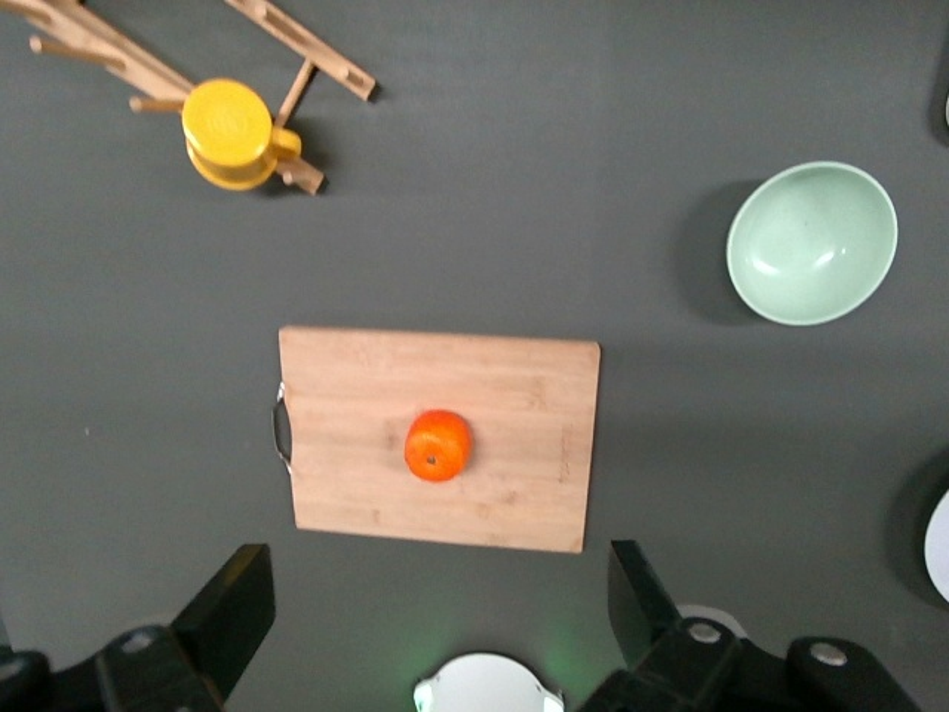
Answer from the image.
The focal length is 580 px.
Q1. Comparing the orange at (439, 436) with the pale green bowl at (811, 238), is it an error to call the orange at (439, 436) the smaller one?
A1. no

Q2. Lit by the same flash from equal distance, which of the wooden board at (358, 386) or the orange at (439, 436) would block less of the light?
A2. the orange

